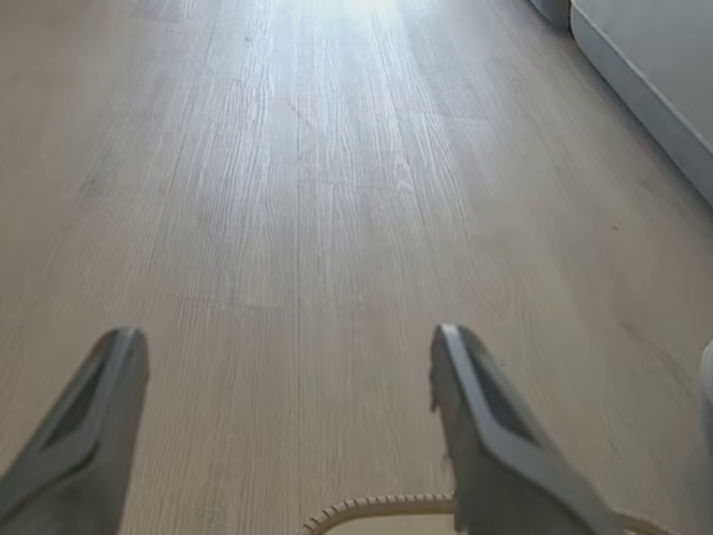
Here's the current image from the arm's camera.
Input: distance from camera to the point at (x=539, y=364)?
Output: 84.5 cm
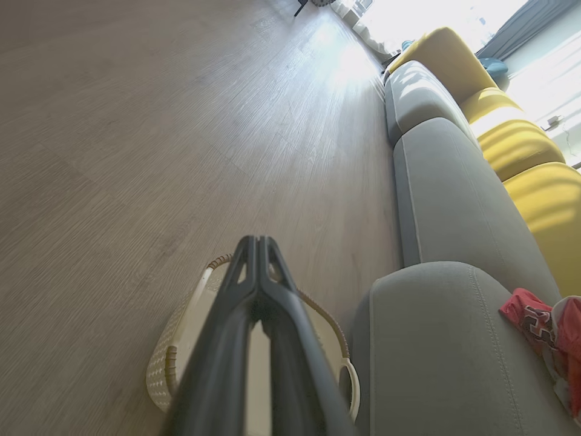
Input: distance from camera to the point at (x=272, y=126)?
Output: 106.3 cm
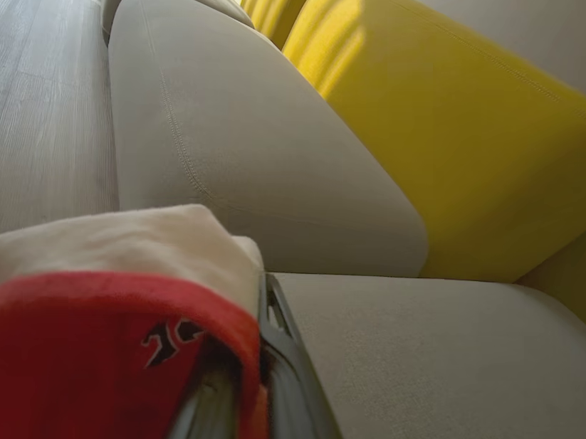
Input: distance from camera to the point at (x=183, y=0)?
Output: 109.5 cm
